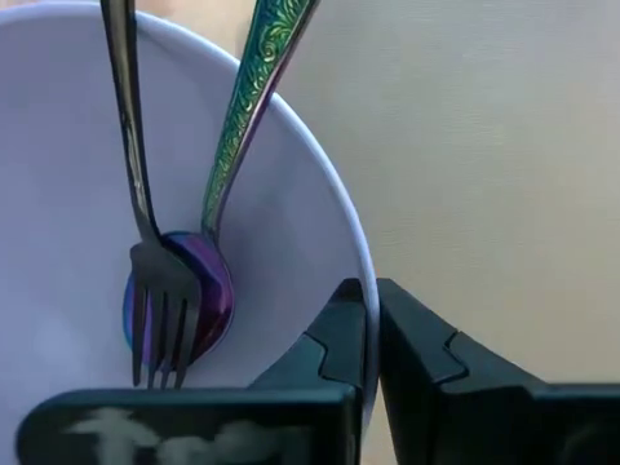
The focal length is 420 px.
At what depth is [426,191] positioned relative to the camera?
21.7 cm

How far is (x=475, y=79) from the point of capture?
21.2 centimetres

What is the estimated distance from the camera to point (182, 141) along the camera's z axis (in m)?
0.127

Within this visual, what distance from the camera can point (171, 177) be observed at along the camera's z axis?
135 mm

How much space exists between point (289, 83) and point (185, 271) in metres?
0.134

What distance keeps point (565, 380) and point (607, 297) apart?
0.156 ft

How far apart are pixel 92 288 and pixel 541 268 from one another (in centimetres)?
20.4

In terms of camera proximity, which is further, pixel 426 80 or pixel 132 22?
pixel 426 80

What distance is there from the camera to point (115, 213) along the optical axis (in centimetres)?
14.7

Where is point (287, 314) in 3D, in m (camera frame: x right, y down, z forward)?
(-0.007, 0.026, 0.133)

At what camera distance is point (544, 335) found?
0.682ft

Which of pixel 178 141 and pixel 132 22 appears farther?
pixel 178 141

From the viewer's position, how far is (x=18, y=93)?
0.118 m

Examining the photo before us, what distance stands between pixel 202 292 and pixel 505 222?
15.6 centimetres

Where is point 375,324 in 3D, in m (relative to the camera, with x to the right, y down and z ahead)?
(0.014, 0.020, 0.091)

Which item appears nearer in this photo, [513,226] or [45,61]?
[45,61]

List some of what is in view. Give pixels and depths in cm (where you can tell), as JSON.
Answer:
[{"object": "iridescent spoon", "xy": [248, 116], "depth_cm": 9.9}, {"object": "pale lilac bowl", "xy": [30, 194], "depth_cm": 13.8}, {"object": "dark fork", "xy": [131, 154]}]

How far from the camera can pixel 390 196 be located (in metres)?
0.220
